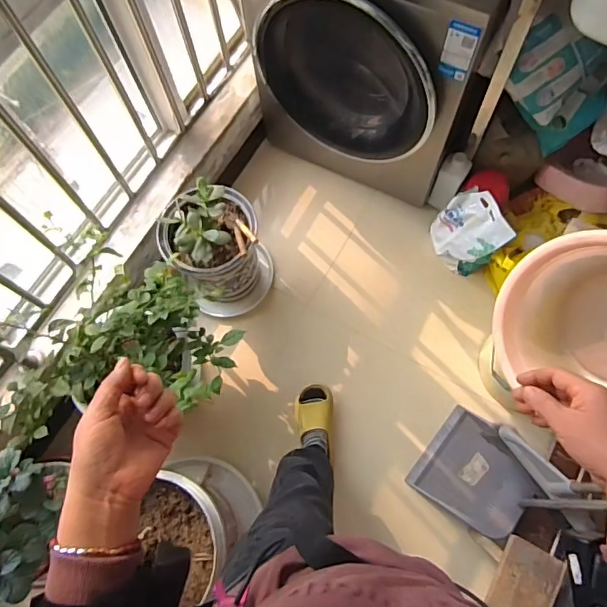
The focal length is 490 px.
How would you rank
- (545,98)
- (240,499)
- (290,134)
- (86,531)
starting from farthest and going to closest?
1. (290,134)
2. (240,499)
3. (545,98)
4. (86,531)

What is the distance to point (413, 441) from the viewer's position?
4.382ft

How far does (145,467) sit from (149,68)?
1.090 metres

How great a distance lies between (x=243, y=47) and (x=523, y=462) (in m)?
1.308

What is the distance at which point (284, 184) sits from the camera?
6.778ft

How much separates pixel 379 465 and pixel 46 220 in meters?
1.019

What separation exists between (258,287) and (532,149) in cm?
85.0

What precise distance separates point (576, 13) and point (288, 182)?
1.294m

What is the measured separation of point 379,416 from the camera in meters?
1.367

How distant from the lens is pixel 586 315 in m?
1.034

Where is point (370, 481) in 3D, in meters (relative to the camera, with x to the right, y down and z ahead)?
(0.180, 0.479, 1.315)

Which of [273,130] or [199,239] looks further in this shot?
[273,130]

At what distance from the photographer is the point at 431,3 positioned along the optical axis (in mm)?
954

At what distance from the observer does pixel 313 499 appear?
0.840 m

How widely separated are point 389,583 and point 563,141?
122.1 centimetres

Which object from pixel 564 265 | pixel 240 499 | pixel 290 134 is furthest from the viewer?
pixel 290 134

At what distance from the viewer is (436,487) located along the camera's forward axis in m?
1.284

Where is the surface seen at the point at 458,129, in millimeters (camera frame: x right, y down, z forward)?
(399, -449, 1257)

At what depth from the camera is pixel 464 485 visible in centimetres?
127.0

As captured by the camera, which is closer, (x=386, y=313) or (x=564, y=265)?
(x=564, y=265)

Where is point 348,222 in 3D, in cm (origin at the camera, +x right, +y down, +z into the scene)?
(14.5, -25.6, 155.2)

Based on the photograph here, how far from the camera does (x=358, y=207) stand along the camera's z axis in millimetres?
1560

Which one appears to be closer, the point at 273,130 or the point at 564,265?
the point at 564,265
